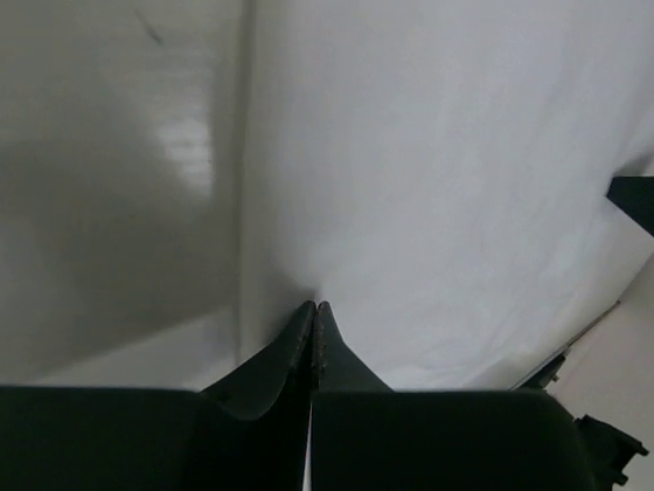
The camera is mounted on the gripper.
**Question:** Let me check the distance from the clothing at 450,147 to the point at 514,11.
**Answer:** 4.4cm.

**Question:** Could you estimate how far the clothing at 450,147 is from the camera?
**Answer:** 15.6cm.

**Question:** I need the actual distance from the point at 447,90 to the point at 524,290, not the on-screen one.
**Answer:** 22.8cm.

